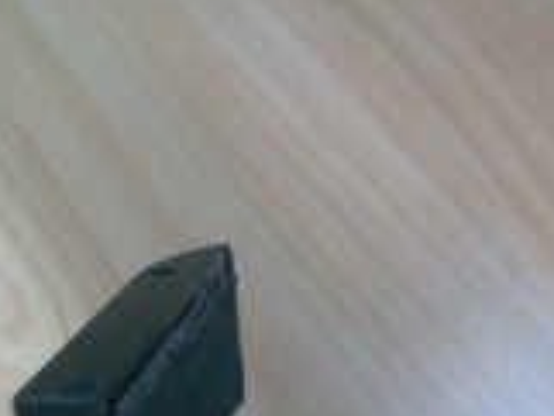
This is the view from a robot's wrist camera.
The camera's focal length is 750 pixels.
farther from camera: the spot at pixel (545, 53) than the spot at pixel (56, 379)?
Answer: yes
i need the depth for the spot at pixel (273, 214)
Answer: roughly 185mm
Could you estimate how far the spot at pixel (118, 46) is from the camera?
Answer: roughly 197mm
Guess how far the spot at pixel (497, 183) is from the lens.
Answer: roughly 198mm
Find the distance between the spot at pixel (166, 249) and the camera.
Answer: roughly 178mm
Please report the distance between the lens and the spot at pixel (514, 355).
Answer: roughly 179mm
